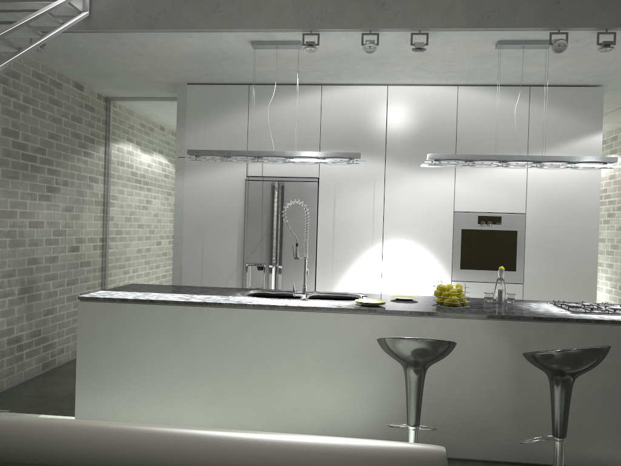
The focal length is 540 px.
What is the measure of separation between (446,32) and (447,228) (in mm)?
2050

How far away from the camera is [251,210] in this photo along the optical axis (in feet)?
18.3

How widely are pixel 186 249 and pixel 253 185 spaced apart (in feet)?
3.22

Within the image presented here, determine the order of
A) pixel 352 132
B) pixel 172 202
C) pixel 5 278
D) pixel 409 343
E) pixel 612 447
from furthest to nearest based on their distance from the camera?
pixel 172 202, pixel 352 132, pixel 5 278, pixel 612 447, pixel 409 343

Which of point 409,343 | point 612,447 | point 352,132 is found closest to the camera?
point 409,343

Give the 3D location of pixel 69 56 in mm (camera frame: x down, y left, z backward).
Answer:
(-1601, 2184, -4872)

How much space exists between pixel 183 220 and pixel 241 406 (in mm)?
2539

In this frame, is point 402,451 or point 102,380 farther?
point 102,380

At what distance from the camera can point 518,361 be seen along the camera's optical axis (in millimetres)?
3516

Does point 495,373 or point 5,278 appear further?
point 5,278

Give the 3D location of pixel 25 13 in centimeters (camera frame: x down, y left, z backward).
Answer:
(-152, 198, -373)

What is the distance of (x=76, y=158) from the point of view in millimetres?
5782

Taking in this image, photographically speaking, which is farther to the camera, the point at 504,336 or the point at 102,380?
the point at 102,380

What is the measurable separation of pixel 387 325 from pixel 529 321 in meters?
0.92

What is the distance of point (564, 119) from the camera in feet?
17.4

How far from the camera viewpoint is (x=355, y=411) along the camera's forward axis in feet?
11.9

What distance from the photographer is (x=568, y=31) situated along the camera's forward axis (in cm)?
393

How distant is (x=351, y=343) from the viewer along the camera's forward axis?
11.9 ft

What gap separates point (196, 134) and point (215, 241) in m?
1.15

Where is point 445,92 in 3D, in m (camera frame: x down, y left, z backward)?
(-1.41, -1.36, -5.41)

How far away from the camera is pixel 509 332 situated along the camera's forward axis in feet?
11.6

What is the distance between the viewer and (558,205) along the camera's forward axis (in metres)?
5.31

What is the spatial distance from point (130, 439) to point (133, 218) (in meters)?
4.67
